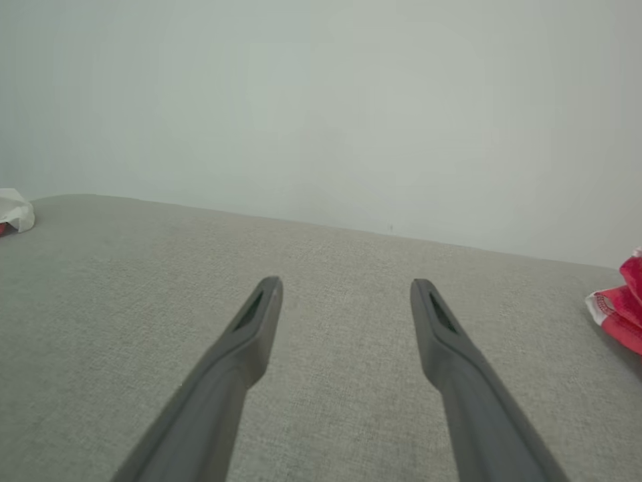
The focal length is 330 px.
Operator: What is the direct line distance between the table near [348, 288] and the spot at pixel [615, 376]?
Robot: My estimate is 20.9 centimeters.
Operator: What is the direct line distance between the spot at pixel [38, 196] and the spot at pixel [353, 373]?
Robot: My estimate is 121.0 centimeters.
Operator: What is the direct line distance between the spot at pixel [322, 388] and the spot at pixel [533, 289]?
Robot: My estimate is 23.6 centimeters.
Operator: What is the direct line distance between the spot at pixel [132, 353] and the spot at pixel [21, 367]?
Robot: My estimate is 7.1 centimeters.
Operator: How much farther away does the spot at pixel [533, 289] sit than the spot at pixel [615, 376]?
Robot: Estimated 9.6 centimeters.
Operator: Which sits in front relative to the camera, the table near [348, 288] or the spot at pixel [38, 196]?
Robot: The table near [348, 288], by the look of it.
